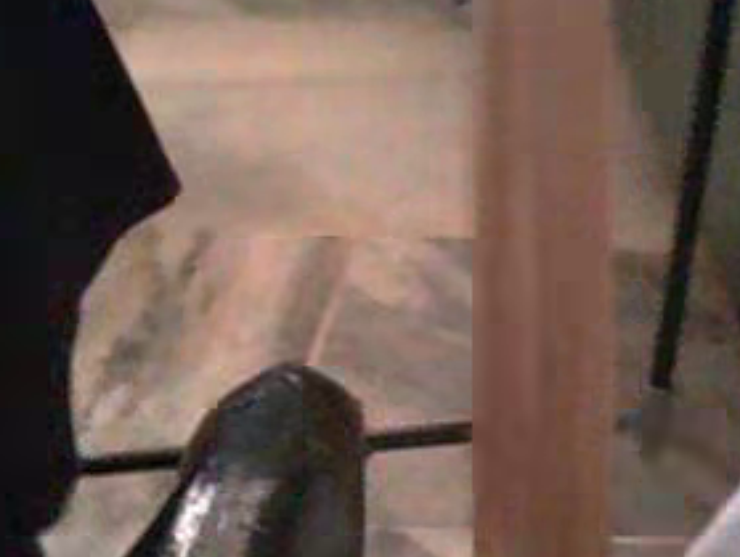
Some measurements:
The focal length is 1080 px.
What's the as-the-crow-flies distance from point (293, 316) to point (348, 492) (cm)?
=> 89 cm
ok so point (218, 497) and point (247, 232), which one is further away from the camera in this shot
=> Point (247, 232)
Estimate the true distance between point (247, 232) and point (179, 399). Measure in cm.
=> 19 cm
